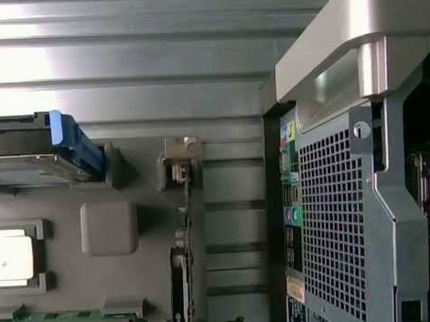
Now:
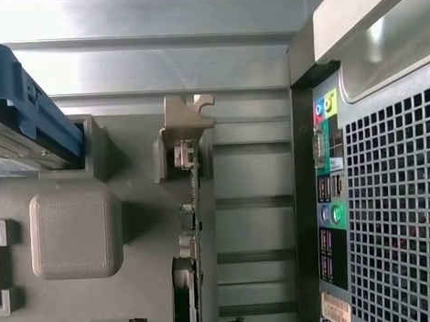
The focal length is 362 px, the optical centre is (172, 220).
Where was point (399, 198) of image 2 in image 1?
[333, 203]
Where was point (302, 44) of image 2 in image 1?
[270, 85]
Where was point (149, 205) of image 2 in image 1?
[153, 207]
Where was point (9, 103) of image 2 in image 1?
[70, 148]
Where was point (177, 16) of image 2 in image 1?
[174, 60]
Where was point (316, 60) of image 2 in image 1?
[277, 100]
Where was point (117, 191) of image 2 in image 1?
[129, 197]
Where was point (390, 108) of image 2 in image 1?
[327, 139]
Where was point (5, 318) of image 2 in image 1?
[41, 295]
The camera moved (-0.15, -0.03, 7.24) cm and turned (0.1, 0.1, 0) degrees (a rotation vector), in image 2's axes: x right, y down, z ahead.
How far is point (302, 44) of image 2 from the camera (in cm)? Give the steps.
In image 1: (270, 85)
Lens distortion: small
Corrected for the turn = (270, 85) rotated by (-0.1, -0.1, 0) degrees = (269, 86)
Parallax in y = 86 - 44 = 42 px
Pixels from centre = 86 - 220 = -134 px
Depth = (focal length * move down - pixels from centre * move ahead) / parallax = (362 * (-0.03) - (-134) * 7.24) / 42 = (-10.86 - (-970.16)) / 42 = 959.3 / 42 = 22.8 cm
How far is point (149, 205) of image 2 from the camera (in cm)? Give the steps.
In image 1: (153, 207)
Lens distortion: small
Corrected for the turn = (153, 207) rotated by (-0.1, -0.1, 0) degrees = (152, 208)
Parallax in x = 152 - 149 = 3 px, too small to triangulate
Depth by eye ≈ 25.8 cm
